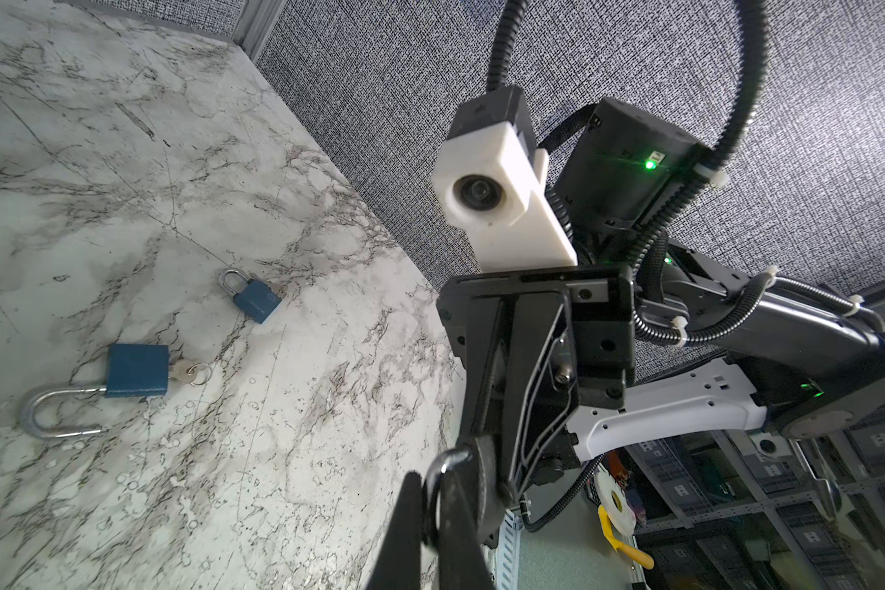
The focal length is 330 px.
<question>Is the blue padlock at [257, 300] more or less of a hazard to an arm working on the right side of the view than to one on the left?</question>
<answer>Less</answer>
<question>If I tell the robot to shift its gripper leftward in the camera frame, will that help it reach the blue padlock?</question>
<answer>Yes</answer>
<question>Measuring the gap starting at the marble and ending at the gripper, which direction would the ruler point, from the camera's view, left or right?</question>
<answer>Right</answer>
